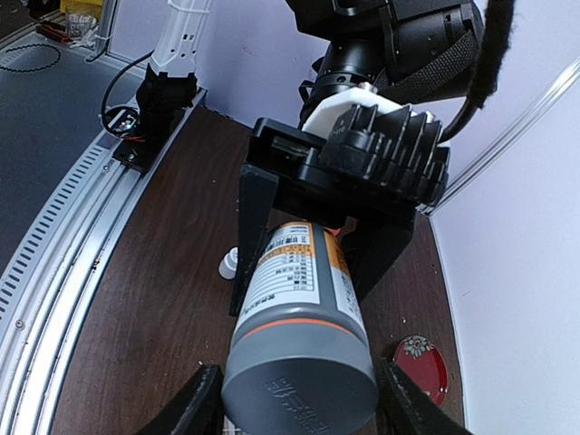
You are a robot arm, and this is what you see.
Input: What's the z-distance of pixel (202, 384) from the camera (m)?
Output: Looks like 0.077 metres.
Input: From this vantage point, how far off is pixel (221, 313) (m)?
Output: Around 0.401 metres.
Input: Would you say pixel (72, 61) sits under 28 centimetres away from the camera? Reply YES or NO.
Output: NO
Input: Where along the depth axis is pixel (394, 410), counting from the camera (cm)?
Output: Approximately 6.9 centimetres.
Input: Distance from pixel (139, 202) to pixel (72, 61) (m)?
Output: roughly 0.434 metres
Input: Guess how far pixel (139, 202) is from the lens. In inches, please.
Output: Estimated at 17.0 inches.
